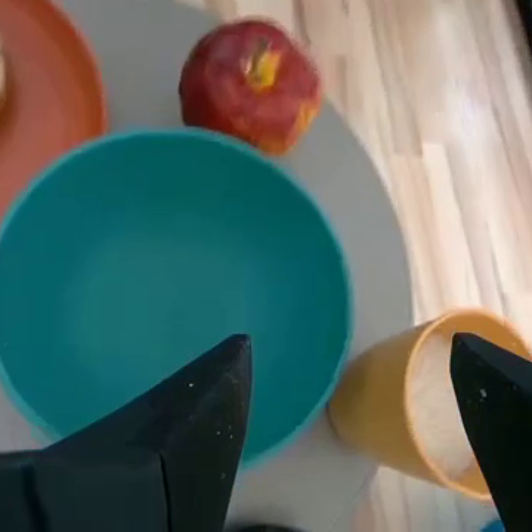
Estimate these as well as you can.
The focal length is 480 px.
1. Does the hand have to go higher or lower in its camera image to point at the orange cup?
down
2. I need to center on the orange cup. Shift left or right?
right
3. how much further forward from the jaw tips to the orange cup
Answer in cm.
8.7
